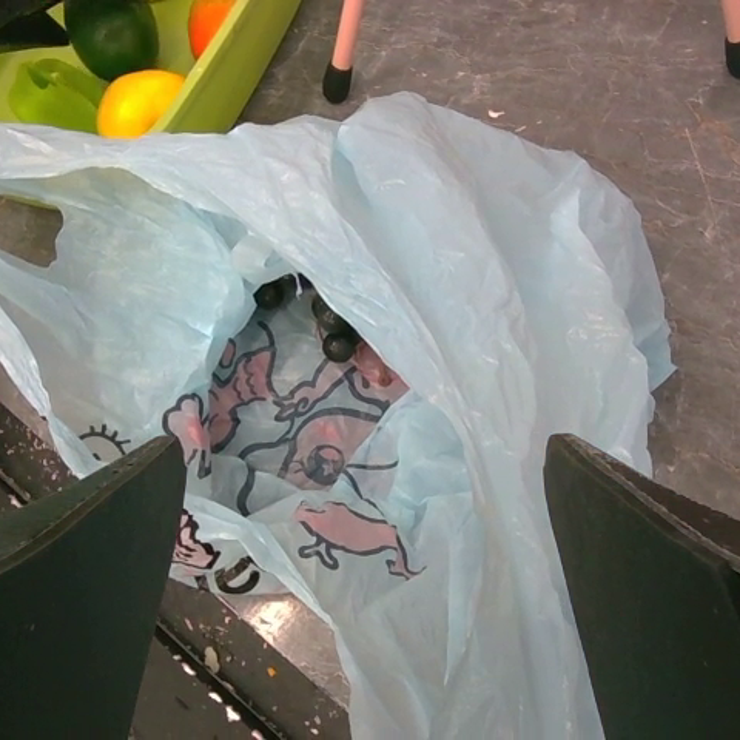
### Give me the side offset to the plastic bag near (491, 261), measured from the fingertips.
(A) 0.043 m right
(B) 0.043 m left
A

### Distance from the jaw tips to the plastic bag near (491, 261) along the approach axis?
(A) 0.094 m
(B) 0.049 m
(C) 0.014 m
(D) 0.026 m
A

